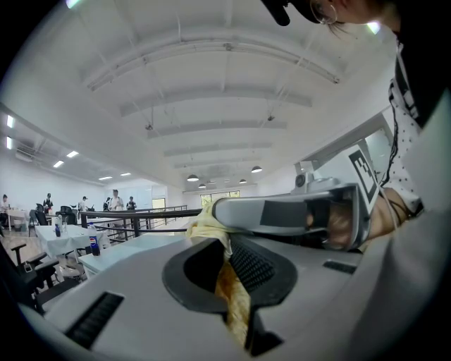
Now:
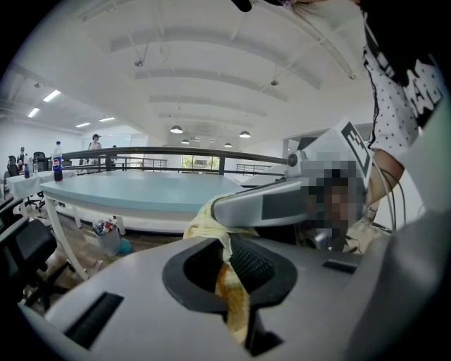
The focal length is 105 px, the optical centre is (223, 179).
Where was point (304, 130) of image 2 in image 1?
[310, 151]
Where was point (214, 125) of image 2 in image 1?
[226, 166]
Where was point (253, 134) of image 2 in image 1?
[264, 167]
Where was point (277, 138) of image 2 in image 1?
[288, 164]
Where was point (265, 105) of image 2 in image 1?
[267, 137]
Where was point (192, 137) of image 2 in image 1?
[208, 180]
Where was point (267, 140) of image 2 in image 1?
[279, 169]
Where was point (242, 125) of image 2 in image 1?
[251, 160]
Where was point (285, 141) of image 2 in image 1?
[297, 165]
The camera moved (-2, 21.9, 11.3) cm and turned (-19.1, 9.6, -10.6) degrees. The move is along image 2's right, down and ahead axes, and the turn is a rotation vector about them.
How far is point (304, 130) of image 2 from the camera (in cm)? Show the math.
Match in image 1: (310, 151)
Lens distortion: too large to triangulate
Estimated depth ≈ 282.1 cm
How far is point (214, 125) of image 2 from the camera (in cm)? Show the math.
Match in image 1: (226, 166)
Lens distortion: small
Without the rotation = (226, 166) rotated by (19.1, -9.6, 10.6) degrees = (214, 126)
Disparity in y = 126 − 125 = 1 px, too small to triangulate
Estimated depth ≈ 560.4 cm
